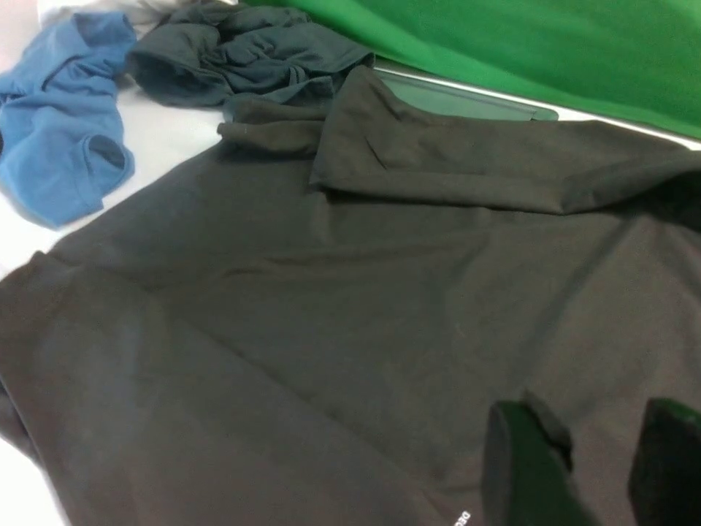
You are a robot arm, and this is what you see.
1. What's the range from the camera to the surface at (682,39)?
About 552 mm from the camera.
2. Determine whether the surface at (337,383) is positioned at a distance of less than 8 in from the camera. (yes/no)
No
